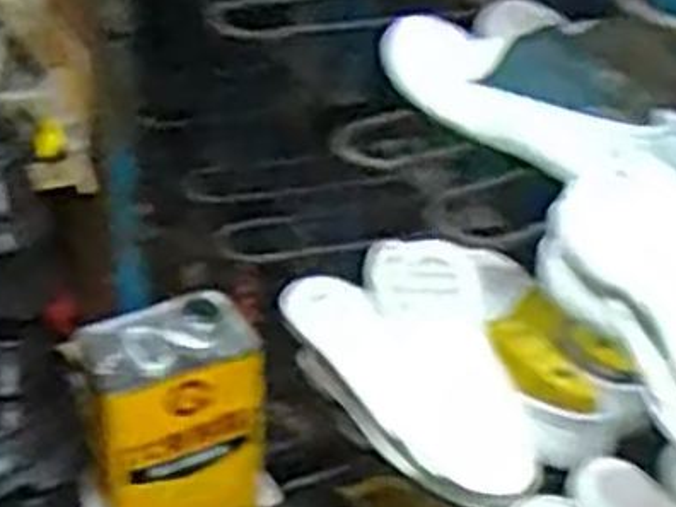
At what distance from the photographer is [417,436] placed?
0.95 metres

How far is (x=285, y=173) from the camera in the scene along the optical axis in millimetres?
1383

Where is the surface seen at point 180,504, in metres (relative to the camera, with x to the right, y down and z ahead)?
(-0.156, 0.248, 1.148)

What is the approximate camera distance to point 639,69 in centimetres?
95.4

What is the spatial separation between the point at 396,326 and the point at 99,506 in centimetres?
35.8

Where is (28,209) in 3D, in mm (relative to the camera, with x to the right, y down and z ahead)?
(-267, -38, 1006)

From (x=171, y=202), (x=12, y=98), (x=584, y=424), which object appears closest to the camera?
(x=584, y=424)

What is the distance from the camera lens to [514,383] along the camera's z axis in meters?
1.01

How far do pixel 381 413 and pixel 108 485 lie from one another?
0.988 feet

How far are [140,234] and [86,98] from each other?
0.621ft

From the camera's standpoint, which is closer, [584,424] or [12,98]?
[584,424]

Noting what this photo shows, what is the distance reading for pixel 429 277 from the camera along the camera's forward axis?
105.3 cm

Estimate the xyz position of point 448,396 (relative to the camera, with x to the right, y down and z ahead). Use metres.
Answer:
(0.090, 0.119, 0.983)

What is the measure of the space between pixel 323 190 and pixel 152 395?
403 millimetres

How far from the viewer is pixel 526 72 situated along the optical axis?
0.88 m

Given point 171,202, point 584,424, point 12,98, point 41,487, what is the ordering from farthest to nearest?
point 171,202, point 12,98, point 41,487, point 584,424

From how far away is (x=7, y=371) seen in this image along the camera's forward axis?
1.03 metres

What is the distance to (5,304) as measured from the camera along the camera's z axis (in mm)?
1005

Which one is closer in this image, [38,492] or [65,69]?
[38,492]

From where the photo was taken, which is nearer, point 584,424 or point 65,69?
point 584,424

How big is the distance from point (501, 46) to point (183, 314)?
1.261 feet

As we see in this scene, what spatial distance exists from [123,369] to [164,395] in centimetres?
4.5

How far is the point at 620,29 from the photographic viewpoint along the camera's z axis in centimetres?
94.5
